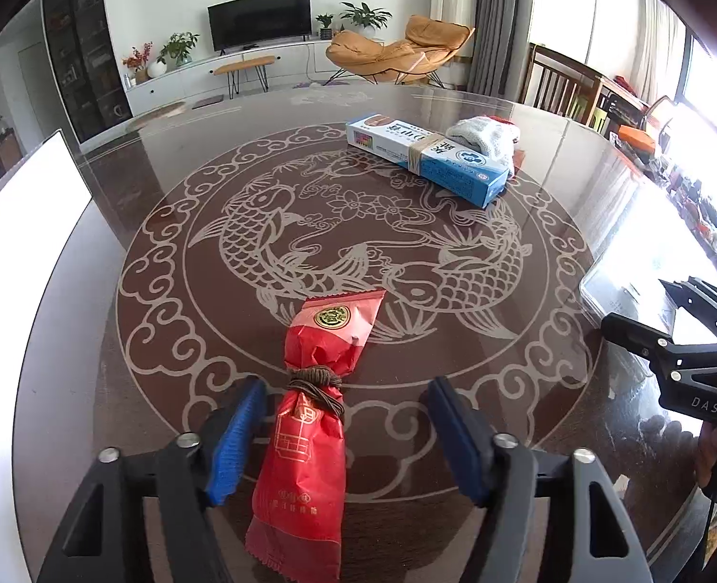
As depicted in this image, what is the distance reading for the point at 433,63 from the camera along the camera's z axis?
4.453ft

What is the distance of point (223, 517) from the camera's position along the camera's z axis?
0.281 ft

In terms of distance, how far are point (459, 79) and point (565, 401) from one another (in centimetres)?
294.0

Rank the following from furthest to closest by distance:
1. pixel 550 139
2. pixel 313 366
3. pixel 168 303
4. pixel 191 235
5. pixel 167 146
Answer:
1. pixel 550 139
2. pixel 167 146
3. pixel 191 235
4. pixel 168 303
5. pixel 313 366

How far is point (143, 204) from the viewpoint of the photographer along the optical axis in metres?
0.21

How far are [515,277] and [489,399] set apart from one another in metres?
0.08

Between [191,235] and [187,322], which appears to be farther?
[191,235]

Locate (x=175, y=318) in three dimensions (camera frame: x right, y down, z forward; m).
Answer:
(-0.101, 0.014, 0.141)

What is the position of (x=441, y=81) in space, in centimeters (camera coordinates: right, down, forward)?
(77.3, -191.2, 211.4)

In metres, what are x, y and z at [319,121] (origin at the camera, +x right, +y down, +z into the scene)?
(-0.042, -0.196, 0.297)

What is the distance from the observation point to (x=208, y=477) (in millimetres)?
59

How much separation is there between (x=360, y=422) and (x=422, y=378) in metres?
0.04

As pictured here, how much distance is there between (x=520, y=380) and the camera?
12.7 centimetres

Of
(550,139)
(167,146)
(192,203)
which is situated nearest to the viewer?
(192,203)

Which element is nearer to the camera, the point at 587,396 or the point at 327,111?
the point at 587,396

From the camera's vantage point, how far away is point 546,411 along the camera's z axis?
0.12 m

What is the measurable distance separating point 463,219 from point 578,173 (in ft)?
0.82

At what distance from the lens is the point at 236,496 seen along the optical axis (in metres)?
0.09

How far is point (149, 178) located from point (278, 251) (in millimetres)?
206

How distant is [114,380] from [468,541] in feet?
0.63

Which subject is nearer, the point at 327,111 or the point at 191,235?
the point at 191,235

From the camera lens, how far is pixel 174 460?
0.06m

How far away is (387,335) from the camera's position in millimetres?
141
